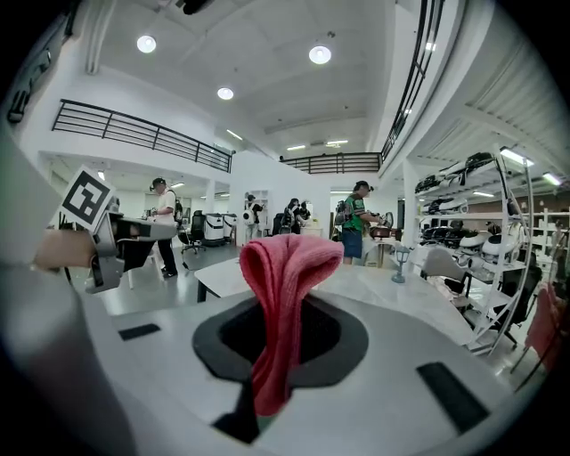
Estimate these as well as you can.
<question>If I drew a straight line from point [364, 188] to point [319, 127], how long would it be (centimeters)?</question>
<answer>538.3 cm</answer>
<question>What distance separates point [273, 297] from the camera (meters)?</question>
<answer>0.078 m</answer>
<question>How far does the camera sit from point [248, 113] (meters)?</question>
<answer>5.028 m</answer>
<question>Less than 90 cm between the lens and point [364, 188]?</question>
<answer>no</answer>
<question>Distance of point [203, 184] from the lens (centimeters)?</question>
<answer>501.2 cm</answer>
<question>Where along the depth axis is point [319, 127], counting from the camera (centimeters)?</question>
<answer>559.4 cm</answer>
